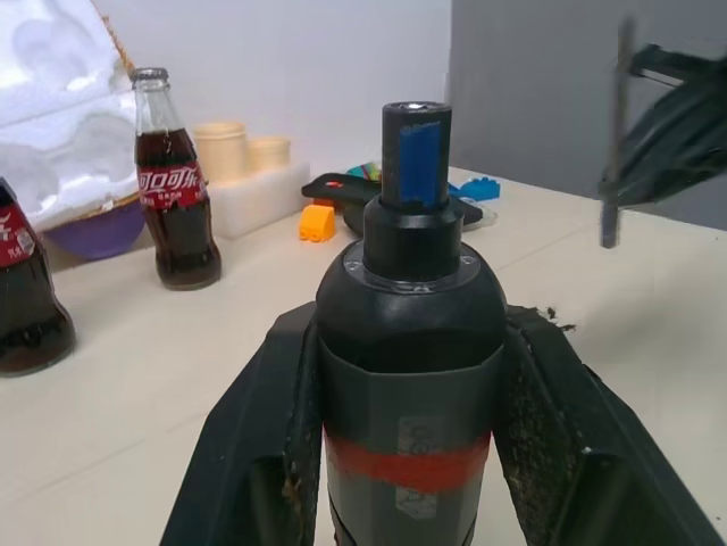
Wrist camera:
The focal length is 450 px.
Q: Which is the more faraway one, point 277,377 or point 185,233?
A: Point 185,233
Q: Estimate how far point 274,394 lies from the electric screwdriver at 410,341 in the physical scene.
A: Around 2cm
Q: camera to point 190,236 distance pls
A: Around 41cm
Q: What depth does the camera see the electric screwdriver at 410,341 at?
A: Around 7cm
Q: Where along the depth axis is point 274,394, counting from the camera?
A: Around 7cm
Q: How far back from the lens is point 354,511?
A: Around 9cm
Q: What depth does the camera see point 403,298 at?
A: Around 7cm
